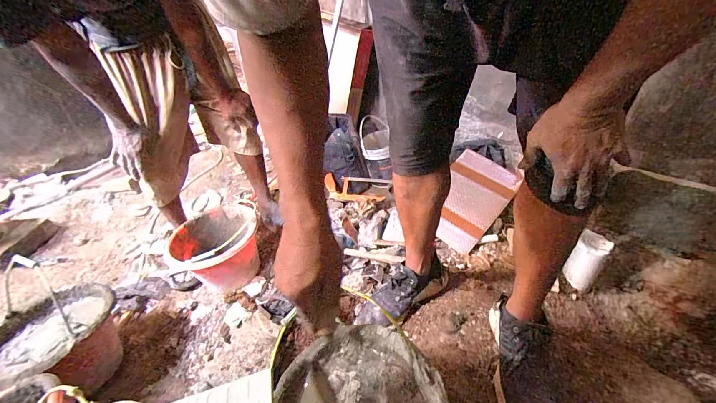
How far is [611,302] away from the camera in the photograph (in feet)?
3.522

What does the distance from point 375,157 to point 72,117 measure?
6.510 feet

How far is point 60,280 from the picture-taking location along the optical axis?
1.236 m

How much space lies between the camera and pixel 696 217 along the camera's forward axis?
3.328 feet

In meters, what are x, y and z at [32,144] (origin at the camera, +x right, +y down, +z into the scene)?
(-1.937, -0.339, 1.971)

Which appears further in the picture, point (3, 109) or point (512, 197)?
point (3, 109)

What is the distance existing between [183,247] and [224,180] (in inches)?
29.29

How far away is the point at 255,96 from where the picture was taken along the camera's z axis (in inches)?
15.24

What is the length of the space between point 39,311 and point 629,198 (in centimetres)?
180.4

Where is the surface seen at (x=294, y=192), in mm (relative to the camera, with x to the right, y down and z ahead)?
(-73, -11, 384)

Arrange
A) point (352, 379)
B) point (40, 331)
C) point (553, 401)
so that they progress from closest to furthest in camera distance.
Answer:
point (352, 379) < point (553, 401) < point (40, 331)

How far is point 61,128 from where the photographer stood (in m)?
1.967

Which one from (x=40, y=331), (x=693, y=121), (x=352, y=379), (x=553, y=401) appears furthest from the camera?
(x=693, y=121)

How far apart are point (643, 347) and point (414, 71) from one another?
1.111 meters

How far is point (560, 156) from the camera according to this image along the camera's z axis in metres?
0.461

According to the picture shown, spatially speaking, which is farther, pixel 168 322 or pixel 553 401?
pixel 168 322

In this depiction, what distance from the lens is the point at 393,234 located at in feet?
3.729

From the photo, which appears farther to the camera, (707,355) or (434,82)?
(707,355)

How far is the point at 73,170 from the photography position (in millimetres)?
1905

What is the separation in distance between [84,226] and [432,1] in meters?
1.786

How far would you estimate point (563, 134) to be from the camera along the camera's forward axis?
1.483ft

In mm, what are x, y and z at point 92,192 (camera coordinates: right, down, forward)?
(-1408, -50, 1757)

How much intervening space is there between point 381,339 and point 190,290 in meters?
0.859
